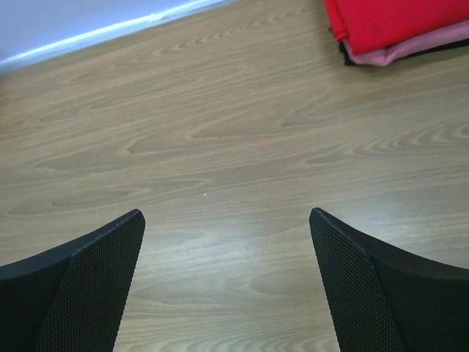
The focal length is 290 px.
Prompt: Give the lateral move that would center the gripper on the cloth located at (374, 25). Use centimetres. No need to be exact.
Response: Probably 16 centimetres right.

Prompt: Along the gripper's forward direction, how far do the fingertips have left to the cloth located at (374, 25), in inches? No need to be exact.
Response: Still 10 inches.

